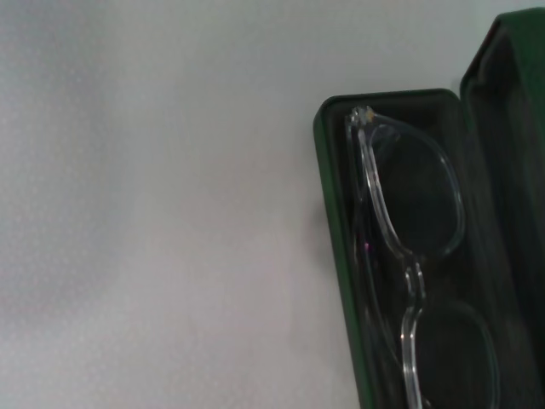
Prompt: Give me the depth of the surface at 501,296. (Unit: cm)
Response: Roughly 20.5 cm.

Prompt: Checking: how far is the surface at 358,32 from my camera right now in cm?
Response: Roughly 24.8 cm.

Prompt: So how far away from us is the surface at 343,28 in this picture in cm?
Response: Roughly 24.7 cm.

